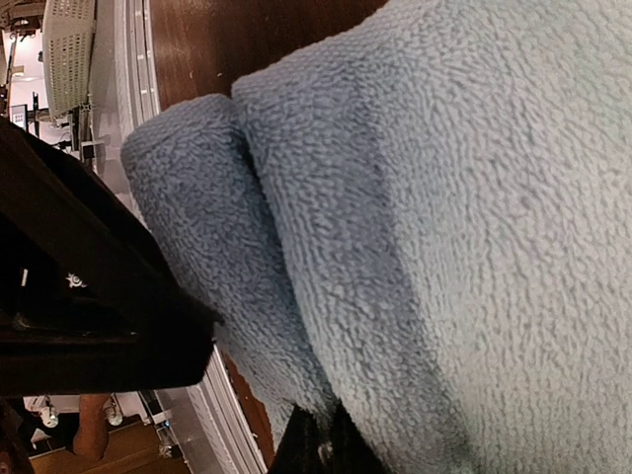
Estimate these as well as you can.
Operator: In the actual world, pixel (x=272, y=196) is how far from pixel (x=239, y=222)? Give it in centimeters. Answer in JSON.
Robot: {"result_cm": 0.9}
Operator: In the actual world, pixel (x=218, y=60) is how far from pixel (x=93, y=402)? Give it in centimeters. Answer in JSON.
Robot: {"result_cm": 99.9}
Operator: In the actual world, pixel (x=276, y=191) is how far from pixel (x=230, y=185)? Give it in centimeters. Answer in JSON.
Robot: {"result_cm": 1.1}
